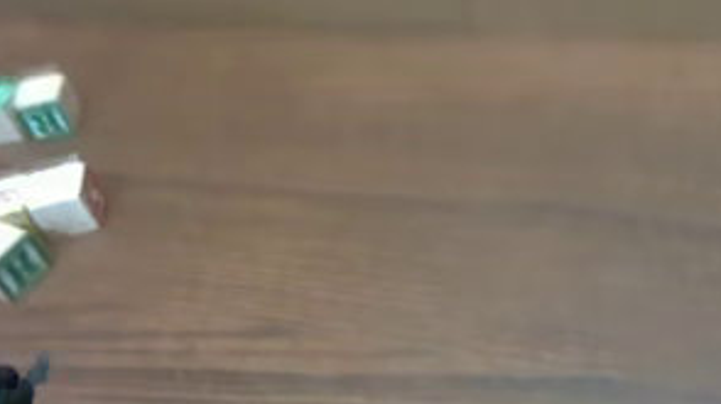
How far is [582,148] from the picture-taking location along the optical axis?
0.442m

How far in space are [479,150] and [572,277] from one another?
0.355 ft

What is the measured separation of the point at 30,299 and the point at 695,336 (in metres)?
0.348

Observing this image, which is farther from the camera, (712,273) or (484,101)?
(484,101)

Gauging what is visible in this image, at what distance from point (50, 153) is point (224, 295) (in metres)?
0.203

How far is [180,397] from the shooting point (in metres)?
0.394

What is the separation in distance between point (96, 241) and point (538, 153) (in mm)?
260

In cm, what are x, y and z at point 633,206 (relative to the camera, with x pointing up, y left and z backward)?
(-0.3, -14.4, -40.5)

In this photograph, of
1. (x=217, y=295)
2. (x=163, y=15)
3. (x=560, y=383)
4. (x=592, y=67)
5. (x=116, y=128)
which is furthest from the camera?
(x=163, y=15)

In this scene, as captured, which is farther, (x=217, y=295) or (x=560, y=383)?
(x=217, y=295)

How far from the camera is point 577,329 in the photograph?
1.198 ft

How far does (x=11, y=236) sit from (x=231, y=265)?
0.121 metres

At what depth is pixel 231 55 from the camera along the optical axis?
0.594 metres

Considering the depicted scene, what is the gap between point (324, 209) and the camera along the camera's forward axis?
459mm

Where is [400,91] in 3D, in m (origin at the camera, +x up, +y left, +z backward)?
(0.072, -0.028, -0.517)

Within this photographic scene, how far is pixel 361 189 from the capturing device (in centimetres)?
46.3

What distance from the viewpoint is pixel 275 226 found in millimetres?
459

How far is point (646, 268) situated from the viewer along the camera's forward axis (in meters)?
0.377

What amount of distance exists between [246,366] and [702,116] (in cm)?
28.3

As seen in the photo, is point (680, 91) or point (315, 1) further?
point (315, 1)

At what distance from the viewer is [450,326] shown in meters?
0.384

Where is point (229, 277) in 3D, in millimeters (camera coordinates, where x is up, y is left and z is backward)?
(-39, 68, -441)

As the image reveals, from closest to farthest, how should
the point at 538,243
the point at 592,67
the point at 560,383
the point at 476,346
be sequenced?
the point at 560,383, the point at 476,346, the point at 538,243, the point at 592,67
